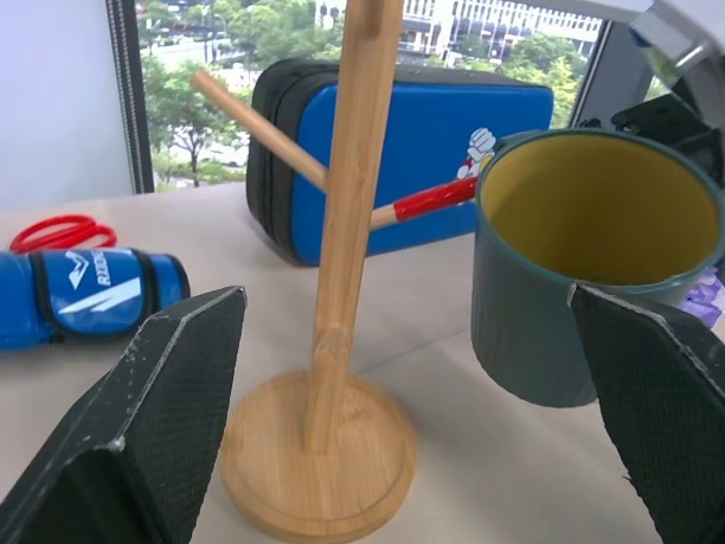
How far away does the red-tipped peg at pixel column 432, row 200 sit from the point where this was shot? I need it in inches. 8.3 in
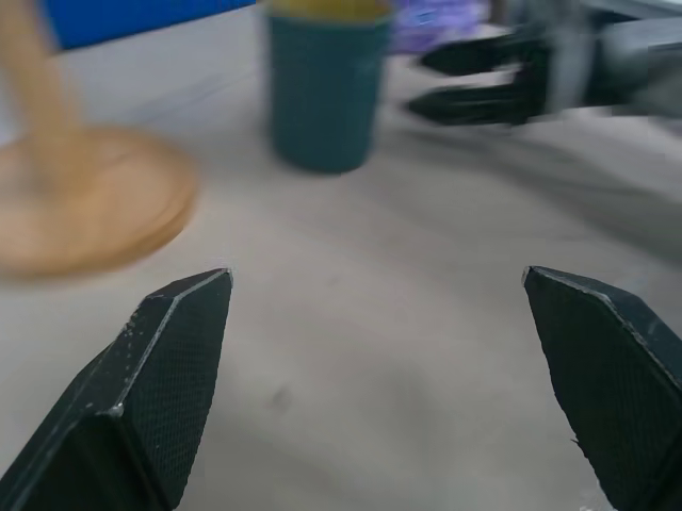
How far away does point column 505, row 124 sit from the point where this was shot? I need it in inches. 11.4 in
